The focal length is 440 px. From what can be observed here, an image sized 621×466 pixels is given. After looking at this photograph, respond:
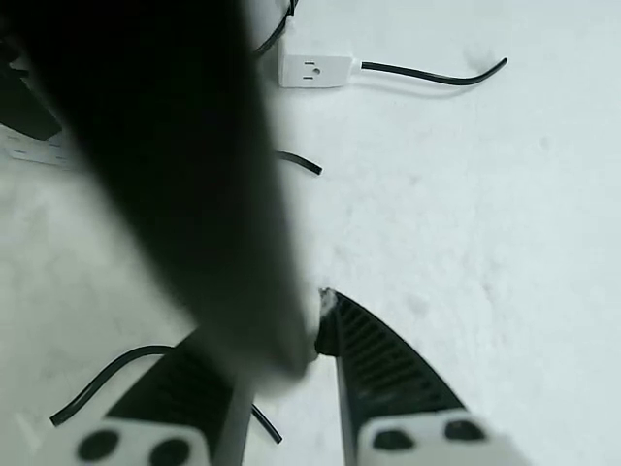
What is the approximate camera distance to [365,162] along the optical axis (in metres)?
0.283

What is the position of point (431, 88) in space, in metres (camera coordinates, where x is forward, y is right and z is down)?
(0.316, 0.080, -0.104)

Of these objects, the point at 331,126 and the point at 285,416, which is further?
the point at 331,126

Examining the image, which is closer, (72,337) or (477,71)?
(72,337)

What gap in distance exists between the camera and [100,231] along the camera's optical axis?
243 mm

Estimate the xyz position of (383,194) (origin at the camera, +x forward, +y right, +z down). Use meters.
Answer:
(0.275, 0.040, -0.024)

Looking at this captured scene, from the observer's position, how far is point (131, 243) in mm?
243

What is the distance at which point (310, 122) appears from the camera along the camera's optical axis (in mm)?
291

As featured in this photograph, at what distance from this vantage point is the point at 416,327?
241 mm

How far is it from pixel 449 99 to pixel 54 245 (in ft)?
0.881

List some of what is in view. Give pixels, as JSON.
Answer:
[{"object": "dark cord", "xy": [303, 161]}]

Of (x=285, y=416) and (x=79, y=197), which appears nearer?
(x=285, y=416)

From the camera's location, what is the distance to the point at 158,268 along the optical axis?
0.239 meters

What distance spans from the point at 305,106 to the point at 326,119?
0.018 metres

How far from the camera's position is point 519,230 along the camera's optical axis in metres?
0.275

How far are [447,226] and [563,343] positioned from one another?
9.1 cm

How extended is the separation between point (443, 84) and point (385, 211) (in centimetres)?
11.8

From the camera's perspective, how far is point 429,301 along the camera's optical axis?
24.9cm
